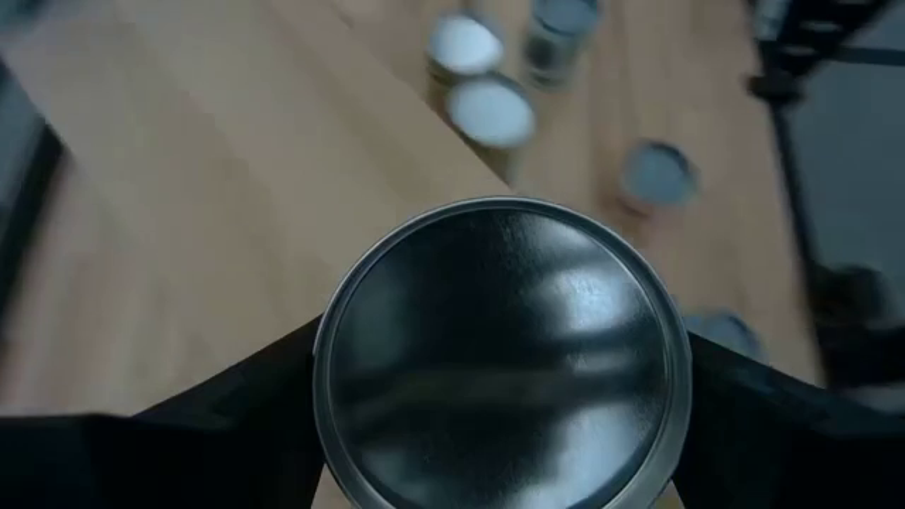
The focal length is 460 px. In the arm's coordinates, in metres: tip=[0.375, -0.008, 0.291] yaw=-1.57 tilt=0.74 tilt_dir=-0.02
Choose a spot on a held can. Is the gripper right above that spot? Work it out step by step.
Held can: pixel (502, 361)
Spot straight below the gripper: (498, 339)
Error right in the picture ~ -0.002 m
Error up in the picture ~ -0.009 m
Picture right, in the arm's axes = (cos(yaw), sin(yaw)) = (cos(-1.57), sin(-1.57)) = (0.001, -1.000)
Picture up, in the arm's axes = (-sin(yaw), cos(yaw)) = (1.000, 0.001)
Move = error right * picture right + error up * picture up = -0.002 * (0.001, -1.000) + (-0.009) * (1.000, 0.001) = (-0.009, 0.002) m
Goal = tip + move = (0.375, -0.008) + (-0.009, 0.002) = (0.366, -0.006) m
Distance to move = sqrt((-0.009)**2 + 0.002**2) = 0.009 m
Lined up (within 0.02 m)? 0.009 < 0.02, so yes
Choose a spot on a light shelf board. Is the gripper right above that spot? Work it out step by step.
Light shelf board: pixel (269, 170)
Spot straight below the gripper: (498, 339)
Error right in the picture ~ -0.123 m
Error up in the picture ~ 0.135 m
Picture right, in the arm's axes = (cos(yaw), sin(yaw)) = (cos(-1.57), sin(-1.57)) = (0.001, -1.000)
Picture up, in the arm's axes = (-sin(yaw), cos(yaw)) = (1.000, 0.001)
Move = error right * picture right + error up * picture up = -0.123 * (0.001, -1.000) + 0.135 * (1.000, 0.001) = (0.135, 0.123) m
Goal = tip + move = (0.375, -0.008) + (0.135, 0.123) = (0.510, 0.115) m
Distance to move = sqrt(0.135**2 + 0.123**2) = 0.183 m
Lined up (within 0.02 m)? 0.183 >= 0.02, so no
